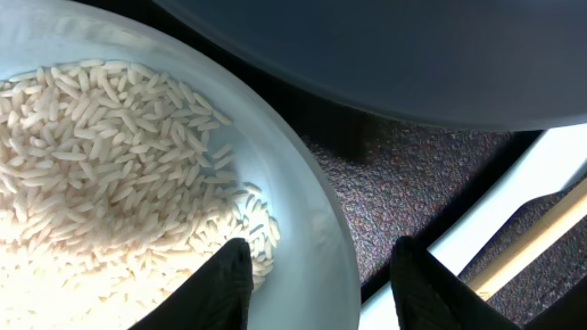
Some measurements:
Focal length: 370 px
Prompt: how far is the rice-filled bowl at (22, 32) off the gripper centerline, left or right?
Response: For the rice-filled bowl at (22, 32): 6.8 cm to the left.

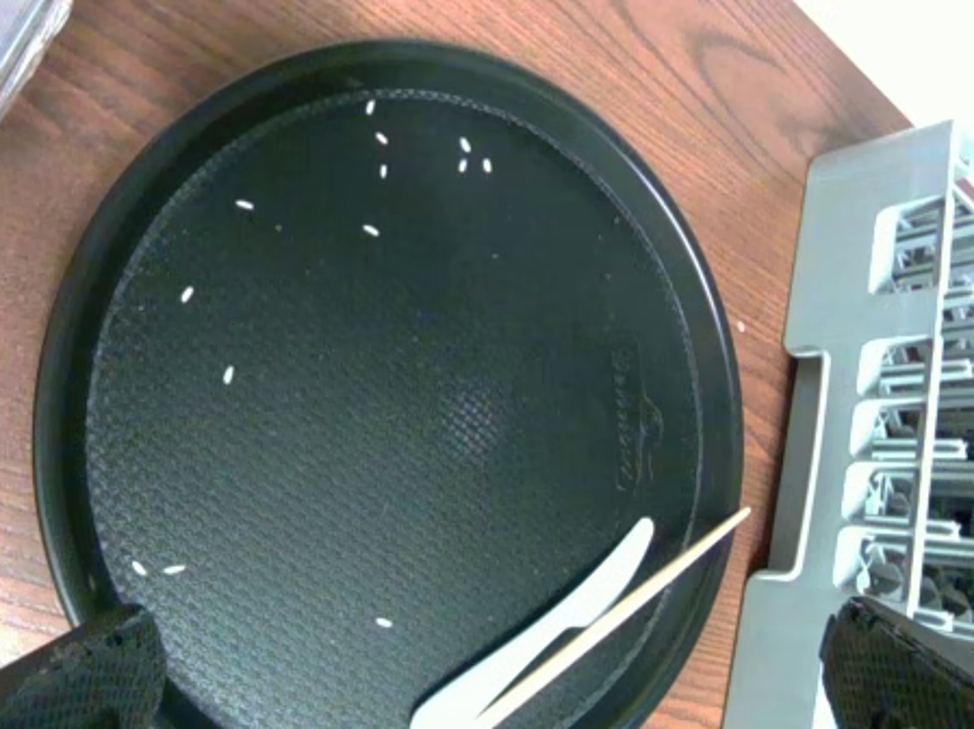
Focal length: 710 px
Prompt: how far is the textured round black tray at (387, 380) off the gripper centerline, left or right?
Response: For the textured round black tray at (387, 380): 4.9 cm to the left.

